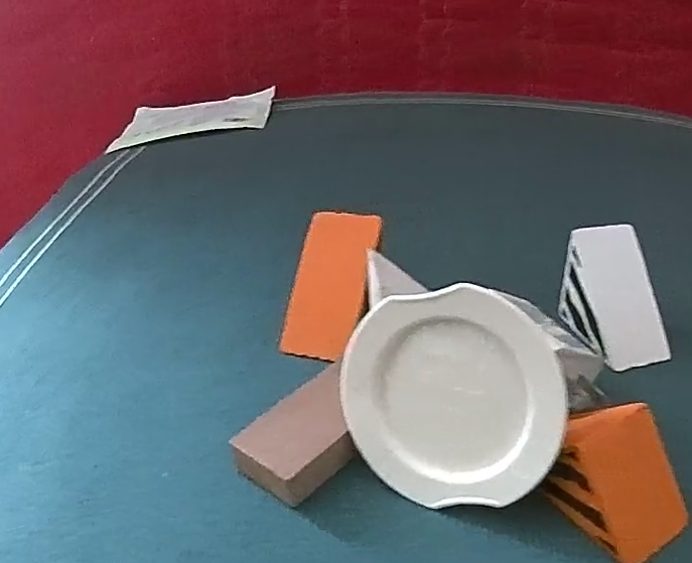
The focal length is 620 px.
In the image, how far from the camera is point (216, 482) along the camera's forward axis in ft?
0.62

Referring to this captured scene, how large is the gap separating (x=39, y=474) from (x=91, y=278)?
0.470 feet

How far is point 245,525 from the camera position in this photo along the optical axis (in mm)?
172

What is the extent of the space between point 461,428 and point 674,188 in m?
0.32

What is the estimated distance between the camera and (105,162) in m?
0.51

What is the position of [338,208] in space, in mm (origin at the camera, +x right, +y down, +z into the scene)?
(-5, -43, 364)

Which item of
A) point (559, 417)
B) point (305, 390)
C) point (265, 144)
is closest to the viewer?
point (559, 417)

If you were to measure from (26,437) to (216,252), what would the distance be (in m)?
0.14

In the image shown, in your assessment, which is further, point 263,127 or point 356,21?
point 356,21

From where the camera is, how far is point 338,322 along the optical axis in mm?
237

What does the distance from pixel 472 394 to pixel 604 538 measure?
2.17 inches

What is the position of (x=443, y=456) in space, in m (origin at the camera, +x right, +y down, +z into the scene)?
(0.027, 0.050, 0.170)

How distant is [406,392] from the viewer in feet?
0.57

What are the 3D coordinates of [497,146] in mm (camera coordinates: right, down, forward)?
(107, -105, 455)

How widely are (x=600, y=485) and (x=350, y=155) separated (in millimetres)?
339

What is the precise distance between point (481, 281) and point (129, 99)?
519mm

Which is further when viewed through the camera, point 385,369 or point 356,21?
point 356,21

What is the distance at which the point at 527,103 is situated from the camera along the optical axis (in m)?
0.58

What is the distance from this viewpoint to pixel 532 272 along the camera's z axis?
0.29 metres

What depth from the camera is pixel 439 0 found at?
584mm

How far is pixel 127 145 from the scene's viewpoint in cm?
53.5

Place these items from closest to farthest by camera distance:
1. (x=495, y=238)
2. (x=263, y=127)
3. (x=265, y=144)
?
(x=495, y=238) → (x=265, y=144) → (x=263, y=127)

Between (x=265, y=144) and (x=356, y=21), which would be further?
(x=356, y=21)
